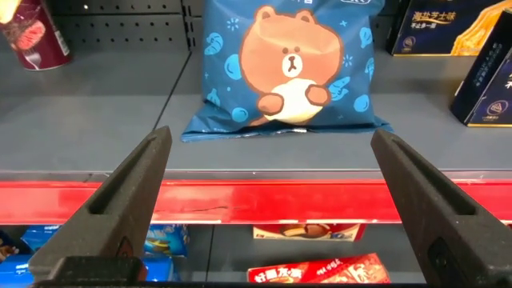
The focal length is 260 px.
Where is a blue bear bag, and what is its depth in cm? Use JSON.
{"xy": [289, 62], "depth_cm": 22.0}
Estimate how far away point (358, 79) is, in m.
0.234
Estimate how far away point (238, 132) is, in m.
0.261
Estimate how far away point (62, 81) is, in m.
0.355
